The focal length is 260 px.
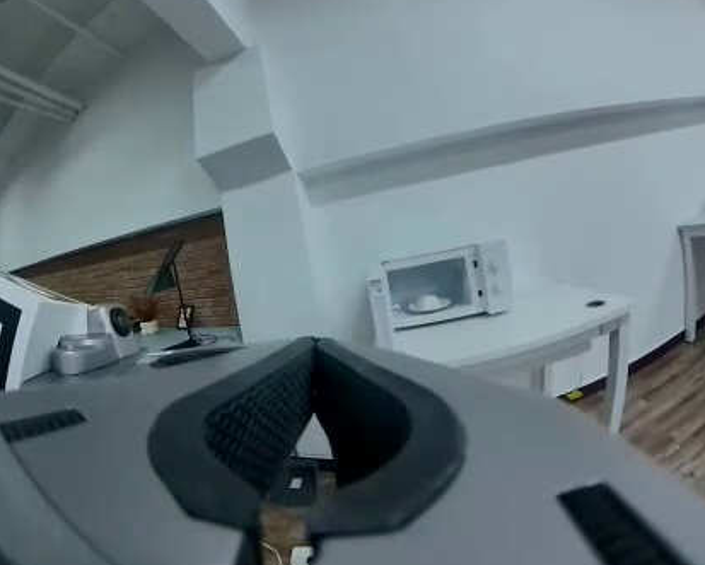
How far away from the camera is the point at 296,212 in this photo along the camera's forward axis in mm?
1071

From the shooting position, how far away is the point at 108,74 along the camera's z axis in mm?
1152

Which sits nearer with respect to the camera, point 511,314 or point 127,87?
point 511,314

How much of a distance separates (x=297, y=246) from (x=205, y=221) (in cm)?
70.7

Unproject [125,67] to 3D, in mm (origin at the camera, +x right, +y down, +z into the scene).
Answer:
(-1841, -1631, 1118)

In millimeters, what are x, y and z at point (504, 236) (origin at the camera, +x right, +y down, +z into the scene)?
(724, -188, 1138)

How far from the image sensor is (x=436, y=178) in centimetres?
113.6

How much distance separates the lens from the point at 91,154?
4.197 feet

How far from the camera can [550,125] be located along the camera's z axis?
39.35 inches

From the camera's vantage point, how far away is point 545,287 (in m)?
0.98

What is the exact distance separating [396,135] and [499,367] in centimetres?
93.3

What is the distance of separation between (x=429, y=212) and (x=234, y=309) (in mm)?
1173

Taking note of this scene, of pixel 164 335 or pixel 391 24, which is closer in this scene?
pixel 391 24

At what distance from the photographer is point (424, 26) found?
0.86 m

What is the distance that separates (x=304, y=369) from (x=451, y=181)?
1.24 m

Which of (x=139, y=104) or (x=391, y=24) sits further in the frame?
(x=139, y=104)

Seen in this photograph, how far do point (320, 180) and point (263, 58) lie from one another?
25.91 inches

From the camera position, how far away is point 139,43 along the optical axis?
1.07 meters

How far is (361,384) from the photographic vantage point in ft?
0.30

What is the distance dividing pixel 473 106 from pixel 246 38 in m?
1.16

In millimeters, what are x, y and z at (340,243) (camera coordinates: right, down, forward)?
(-57, -189, 1250)
